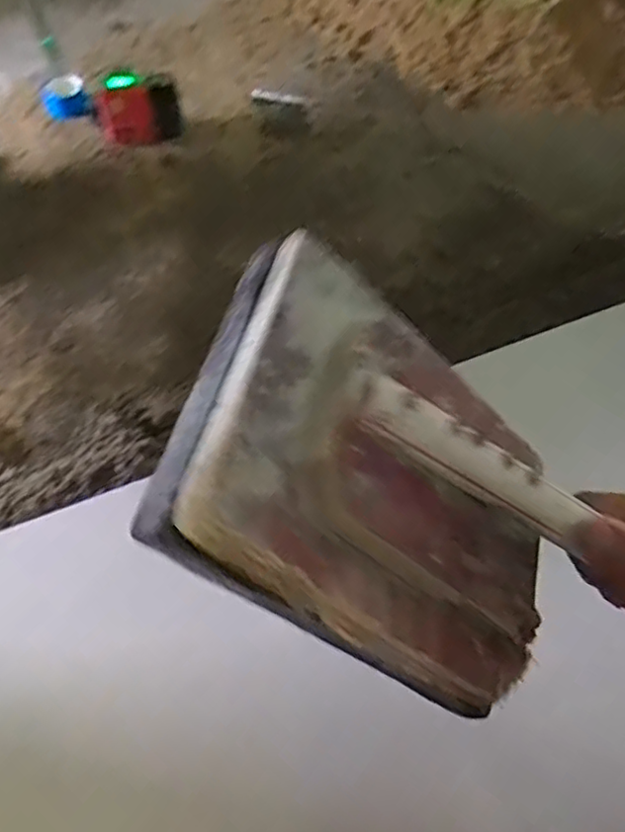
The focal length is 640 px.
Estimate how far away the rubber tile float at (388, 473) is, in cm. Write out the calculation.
Opposite edges: (224, 314), (591, 514)
True span ≈ 19.3 cm
Span in the image = √((591 - 224)² + (514 - 314)²) = 418 px
Depth = focal length × true span / span in the image = 640 × 19.3 / 418 = 29.6 cm
